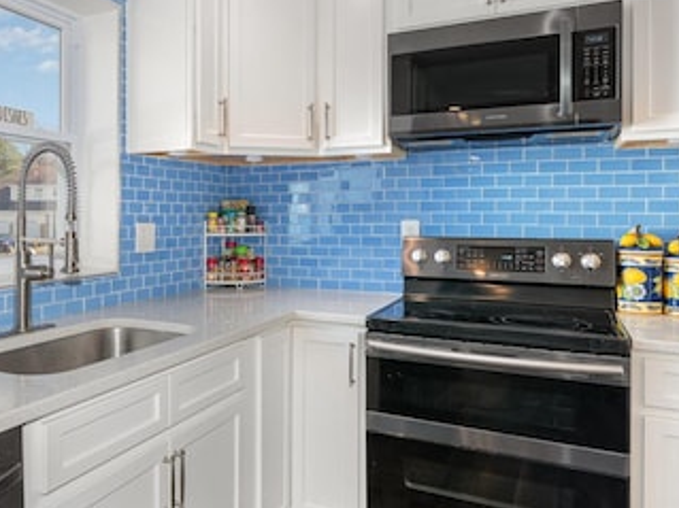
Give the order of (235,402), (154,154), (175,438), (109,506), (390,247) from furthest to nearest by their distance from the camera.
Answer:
(390,247)
(154,154)
(235,402)
(175,438)
(109,506)

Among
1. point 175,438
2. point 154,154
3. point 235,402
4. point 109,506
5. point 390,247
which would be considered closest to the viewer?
point 109,506

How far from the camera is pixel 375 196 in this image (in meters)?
2.89

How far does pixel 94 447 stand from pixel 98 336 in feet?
2.30

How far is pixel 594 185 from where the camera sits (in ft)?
8.65

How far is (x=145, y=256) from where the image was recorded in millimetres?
2483

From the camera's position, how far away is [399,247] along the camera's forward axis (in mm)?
2852

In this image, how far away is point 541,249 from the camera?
2578 millimetres

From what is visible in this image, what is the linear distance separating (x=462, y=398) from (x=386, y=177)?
1.10 meters

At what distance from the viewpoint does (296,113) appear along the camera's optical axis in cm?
255

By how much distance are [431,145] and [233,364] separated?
4.05ft

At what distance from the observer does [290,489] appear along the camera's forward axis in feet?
8.10

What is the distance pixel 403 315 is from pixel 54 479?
4.34ft

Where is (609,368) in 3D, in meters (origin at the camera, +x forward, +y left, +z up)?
(2.00, -0.74, -0.32)

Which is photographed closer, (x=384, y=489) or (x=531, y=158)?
(x=384, y=489)

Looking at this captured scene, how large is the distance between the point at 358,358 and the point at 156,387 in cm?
92

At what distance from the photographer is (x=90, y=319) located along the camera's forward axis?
2.01 m

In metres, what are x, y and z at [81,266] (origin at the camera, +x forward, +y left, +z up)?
(2.24, 0.97, -0.05)

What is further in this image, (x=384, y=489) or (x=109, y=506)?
(x=384, y=489)

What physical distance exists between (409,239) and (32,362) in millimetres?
1600

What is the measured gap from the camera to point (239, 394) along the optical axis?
6.69ft

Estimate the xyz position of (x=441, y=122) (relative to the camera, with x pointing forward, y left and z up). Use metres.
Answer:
(2.32, -0.35, 0.47)
